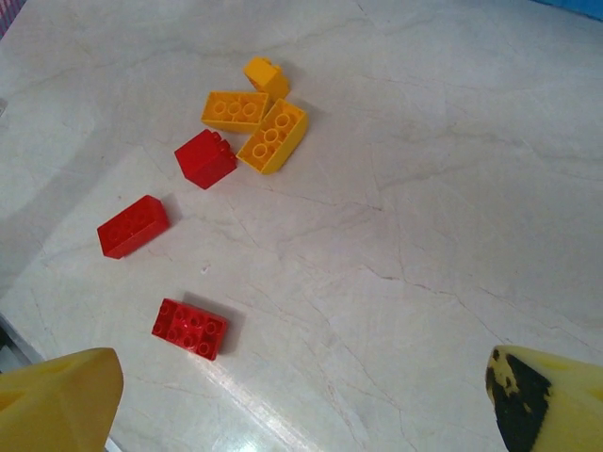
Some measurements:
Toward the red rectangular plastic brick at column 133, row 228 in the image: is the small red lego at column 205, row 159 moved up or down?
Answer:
down
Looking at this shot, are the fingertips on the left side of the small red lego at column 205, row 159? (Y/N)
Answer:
N
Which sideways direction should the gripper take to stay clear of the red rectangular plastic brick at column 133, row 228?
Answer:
right
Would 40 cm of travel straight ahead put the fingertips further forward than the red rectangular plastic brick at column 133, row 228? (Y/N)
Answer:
Y
